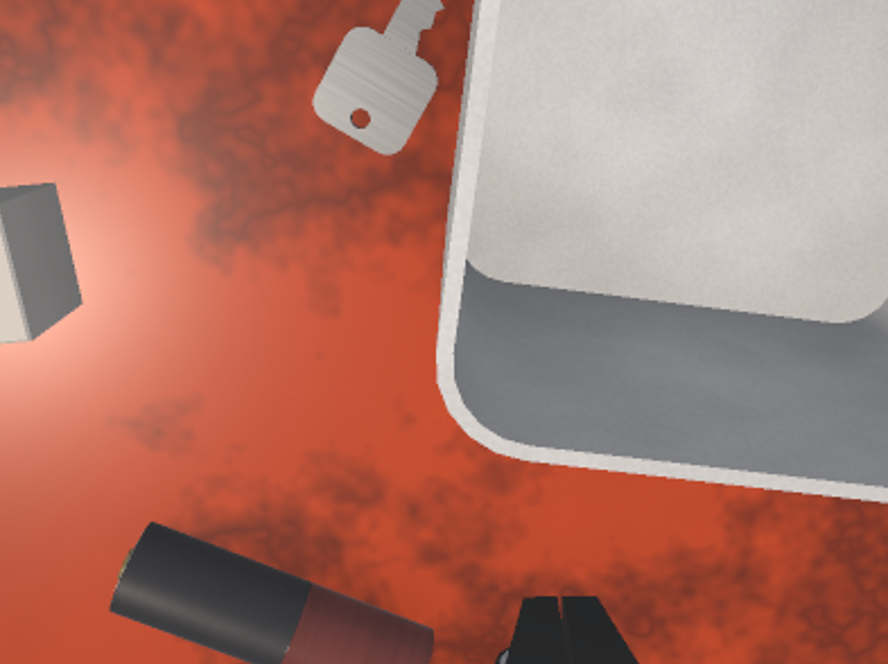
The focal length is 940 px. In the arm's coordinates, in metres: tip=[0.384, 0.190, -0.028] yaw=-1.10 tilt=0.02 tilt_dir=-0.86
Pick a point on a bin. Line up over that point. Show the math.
Bin: at (834, 141)
Where the gripper would land: (531, 444)
Gap right in the picture ≈ 0.062 m
Gap up in the picture ≈ 0.067 m
Picture right, in the arm's axes = (cos(yaw), sin(yaw)) = (cos(-1.10), sin(-1.10)) = (0.454, -0.891)
Picture up, in the arm's axes = (-sin(yaw), cos(yaw)) = (0.891, 0.454)
Move = gap right × picture right + gap up × picture up = 0.062 × (0.454, -0.891) + 0.067 × (0.891, 0.454) = (0.088, -0.025) m
New position = tip + move = (0.384, 0.190) + (0.088, -0.025) = (0.472, 0.165) m
Length of the move = √(0.088² + (-0.025)²) = 0.091 m
Lined up already (within 0.02 m)? 0.091 ≥ 0.02, so no
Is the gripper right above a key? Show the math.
Key: at (387, 68)
Where the gripper would land: (531, 444)
Gap right in the picture ≈ -0.028 m
Gap up in the picture ≈ 0.084 m
Picture right, in the arm's axes = (cos(yaw), sin(yaw)) = (cos(-1.10), sin(-1.10)) = (0.454, -0.891)
Picture up, in the arm's axes = (-sin(yaw), cos(yaw)) = (0.891, 0.454)
Move = gap right × picture right + gap up × picture up = -0.028 × (0.454, -0.891) + 0.084 × (0.891, 0.454) = (0.062, 0.063) m
New position = tip + move = (0.384, 0.190) + (0.062, 0.063) = (0.446, 0.253) m
Length of the move = √(0.062² + 0.063²) = 0.088 m
Lined up (within 0.02 m)? 0.088 ≥ 0.02, so no
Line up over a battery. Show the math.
Battery: at (274, 619)
Where the gripper would land: (531, 444)
Gap right in the picture ≈ -0.057 m
Gap up in the picture ≈ -0.031 m
Picture right, in the arm's axes = (cos(yaw), sin(yaw)) = (cos(-1.10), sin(-1.10)) = (0.454, -0.891)
Picture up, in the arm's axes = (-sin(yaw), cos(yaw)) = (0.891, 0.454)
Move = gap right × picture right + gap up × picture up = -0.057 × (0.454, -0.891) + (-0.031) × (0.891, 0.454) = (-0.053, 0.037) m
New position = tip + move = (0.384, 0.190) + (-0.053, 0.037) = (0.331, 0.227) m
Length of the move = √((-0.053)² + 0.037²) = 0.065 m
Lined up already (within 0.02 m)? 0.065 ≥ 0.02, so no
